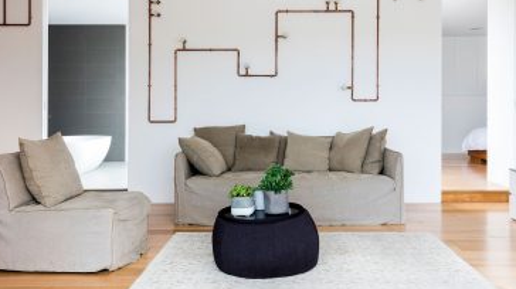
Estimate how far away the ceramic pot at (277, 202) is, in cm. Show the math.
Edge pixels: (264, 203), (289, 203)
Real size ≈ 16.4 cm
Size in pixels = 289 - 264 = 25 px
Focal length ≈ 500 px
Depth = focal length × real size / size in pixels = 500 × 16.4 / 25 = 328.0 cm
